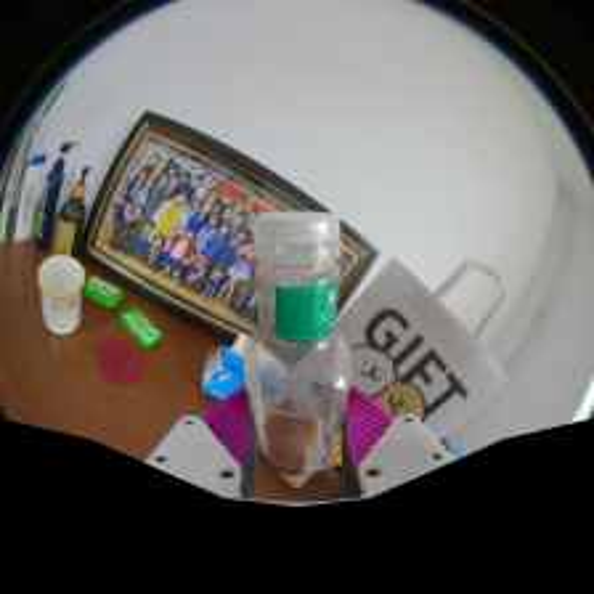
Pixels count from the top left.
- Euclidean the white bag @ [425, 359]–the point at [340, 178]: 399mm
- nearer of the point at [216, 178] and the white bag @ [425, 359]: the white bag @ [425, 359]
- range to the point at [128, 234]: 355mm
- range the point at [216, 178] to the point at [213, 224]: 89mm
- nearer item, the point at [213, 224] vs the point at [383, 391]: the point at [383, 391]
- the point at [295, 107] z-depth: 365mm
